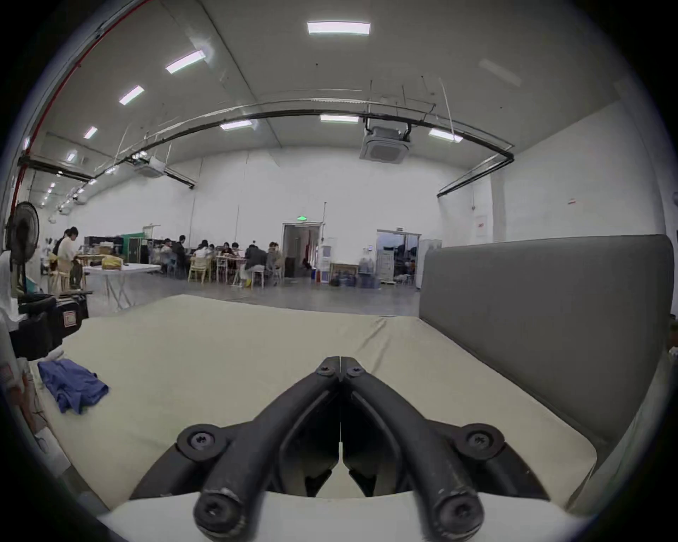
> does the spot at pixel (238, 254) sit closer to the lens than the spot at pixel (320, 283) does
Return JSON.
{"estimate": true}
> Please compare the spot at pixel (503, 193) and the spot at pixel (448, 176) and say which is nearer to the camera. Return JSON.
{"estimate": "spot at pixel (503, 193)"}
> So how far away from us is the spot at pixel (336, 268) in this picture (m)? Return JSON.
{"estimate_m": 6.81}
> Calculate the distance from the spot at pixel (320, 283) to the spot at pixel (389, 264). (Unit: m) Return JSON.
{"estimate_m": 2.90}
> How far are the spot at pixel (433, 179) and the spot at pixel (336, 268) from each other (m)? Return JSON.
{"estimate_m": 5.36}
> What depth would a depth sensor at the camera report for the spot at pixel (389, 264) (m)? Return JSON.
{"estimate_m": 7.85}
